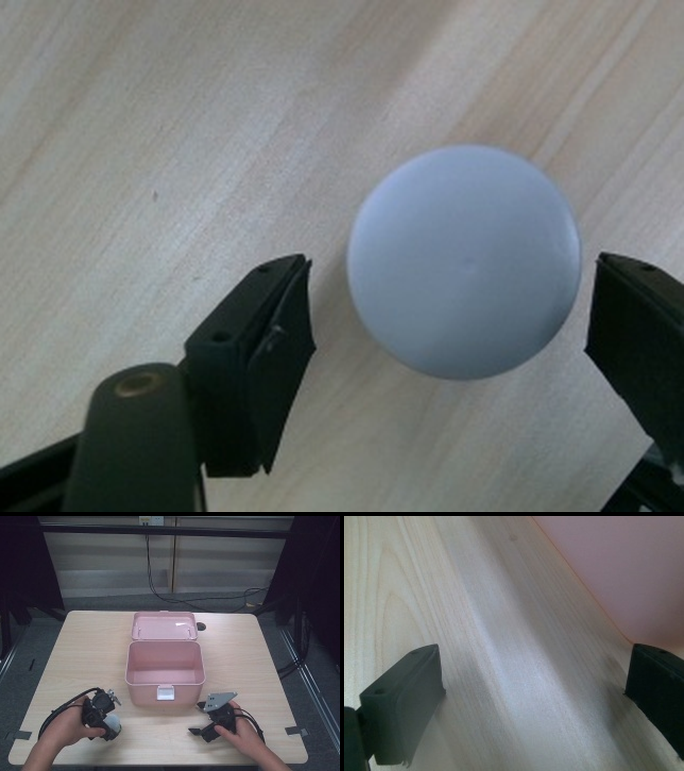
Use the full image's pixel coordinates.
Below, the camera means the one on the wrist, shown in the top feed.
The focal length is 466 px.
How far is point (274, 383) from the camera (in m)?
0.077
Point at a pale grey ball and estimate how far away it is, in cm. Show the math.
Pixel: (465, 261)
Edges: (463, 145), (463, 380)
Size in pixels = 380 - 145 = 235 px
True size ~ 4.2 cm
Distance from the camera = focal length * true size / size in pixels = 466 * 4.2 / 235 = 8.3 cm
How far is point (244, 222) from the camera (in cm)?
12.8
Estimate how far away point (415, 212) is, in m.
0.081
